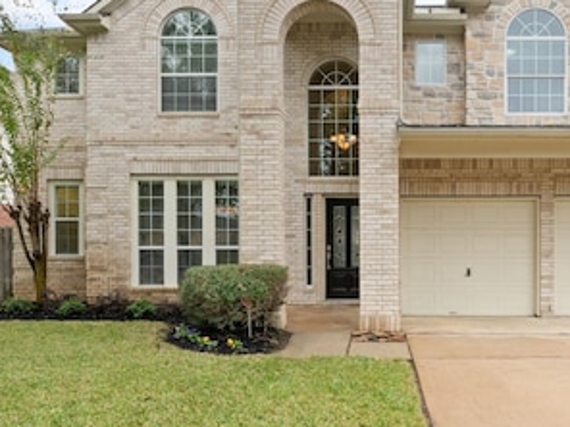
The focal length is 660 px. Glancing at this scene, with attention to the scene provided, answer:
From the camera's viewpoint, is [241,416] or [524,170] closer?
[241,416]

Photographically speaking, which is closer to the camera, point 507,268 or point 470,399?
point 470,399

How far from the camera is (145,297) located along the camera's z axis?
12929 mm

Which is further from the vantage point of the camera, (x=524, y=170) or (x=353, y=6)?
(x=524, y=170)

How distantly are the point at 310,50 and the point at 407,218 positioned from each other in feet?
12.1

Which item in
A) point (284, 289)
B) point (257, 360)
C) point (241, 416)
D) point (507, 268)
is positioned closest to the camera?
point (241, 416)

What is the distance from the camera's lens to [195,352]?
889 centimetres

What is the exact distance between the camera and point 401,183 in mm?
11645

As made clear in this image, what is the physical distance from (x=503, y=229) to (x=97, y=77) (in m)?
8.11

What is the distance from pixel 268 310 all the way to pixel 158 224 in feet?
13.9

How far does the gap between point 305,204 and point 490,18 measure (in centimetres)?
504

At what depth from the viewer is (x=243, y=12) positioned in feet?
32.1

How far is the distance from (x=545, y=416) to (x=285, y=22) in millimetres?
6600

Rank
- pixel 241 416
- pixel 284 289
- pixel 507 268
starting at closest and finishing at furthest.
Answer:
1. pixel 241 416
2. pixel 284 289
3. pixel 507 268

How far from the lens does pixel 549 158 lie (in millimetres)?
10387

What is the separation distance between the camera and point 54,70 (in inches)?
501

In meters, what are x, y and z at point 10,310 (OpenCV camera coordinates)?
(-4.75, 1.66, 12.57)

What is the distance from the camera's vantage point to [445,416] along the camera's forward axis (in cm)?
598

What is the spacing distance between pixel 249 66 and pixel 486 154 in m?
3.93

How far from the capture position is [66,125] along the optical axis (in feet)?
44.3

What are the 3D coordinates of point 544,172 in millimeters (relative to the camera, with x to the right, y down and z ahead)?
(4605, -724, 11204)

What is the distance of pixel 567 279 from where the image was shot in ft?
37.7

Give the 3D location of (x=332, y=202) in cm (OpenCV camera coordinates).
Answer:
(95, -22, 1287)
